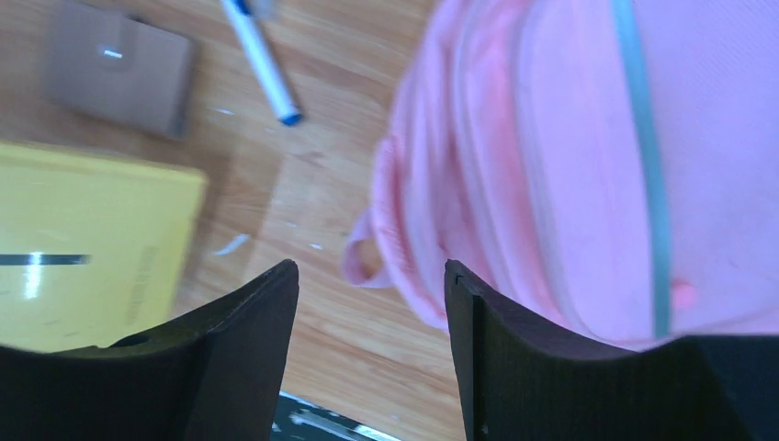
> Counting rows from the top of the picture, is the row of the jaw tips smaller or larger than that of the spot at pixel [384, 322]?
The row number is smaller for the jaw tips.
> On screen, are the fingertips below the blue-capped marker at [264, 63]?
Yes.
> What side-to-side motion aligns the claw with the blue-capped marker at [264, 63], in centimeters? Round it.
Approximately 8 cm left.
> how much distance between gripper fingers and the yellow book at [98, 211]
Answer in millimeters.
The fingertips are 154 mm from the yellow book at [98, 211].
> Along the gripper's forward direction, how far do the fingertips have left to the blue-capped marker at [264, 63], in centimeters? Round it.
Roughly 18 cm ahead of the tips.
